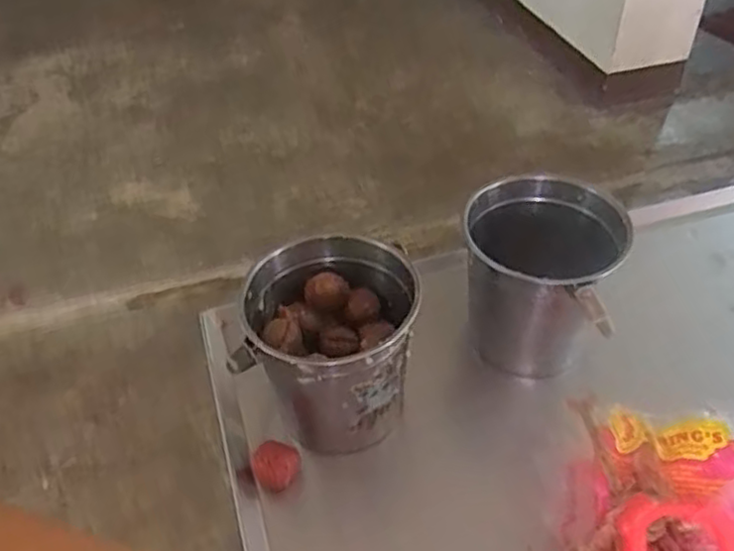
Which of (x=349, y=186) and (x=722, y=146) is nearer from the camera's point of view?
(x=349, y=186)

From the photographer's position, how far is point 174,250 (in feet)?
6.749

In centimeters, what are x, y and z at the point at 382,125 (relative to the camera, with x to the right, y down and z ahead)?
(5.2, -50.4, 232.9)

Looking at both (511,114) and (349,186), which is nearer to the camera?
(349,186)

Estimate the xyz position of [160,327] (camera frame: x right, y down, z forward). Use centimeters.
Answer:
(-50.9, 12.8, 171.2)

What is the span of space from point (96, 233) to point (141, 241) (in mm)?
135

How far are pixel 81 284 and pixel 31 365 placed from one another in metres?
0.412

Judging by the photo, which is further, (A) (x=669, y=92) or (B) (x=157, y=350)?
(A) (x=669, y=92)

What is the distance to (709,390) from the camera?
1.966ft

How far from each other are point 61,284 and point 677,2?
2076mm

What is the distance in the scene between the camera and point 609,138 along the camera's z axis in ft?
7.614

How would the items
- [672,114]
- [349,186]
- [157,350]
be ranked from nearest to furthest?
[157,350]
[349,186]
[672,114]

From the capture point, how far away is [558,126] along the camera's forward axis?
2.355 meters

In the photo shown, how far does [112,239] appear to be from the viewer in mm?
2041

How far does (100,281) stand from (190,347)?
1.658 feet

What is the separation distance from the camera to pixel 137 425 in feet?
5.365

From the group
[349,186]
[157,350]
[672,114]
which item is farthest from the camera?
[672,114]

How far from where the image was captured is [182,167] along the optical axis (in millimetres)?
2228

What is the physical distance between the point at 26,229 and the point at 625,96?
6.504 ft

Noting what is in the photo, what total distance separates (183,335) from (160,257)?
0.430m

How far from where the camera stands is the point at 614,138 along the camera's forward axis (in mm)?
2336

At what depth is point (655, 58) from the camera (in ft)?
7.557

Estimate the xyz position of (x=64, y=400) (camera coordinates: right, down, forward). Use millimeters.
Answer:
(-693, 288, 1596)
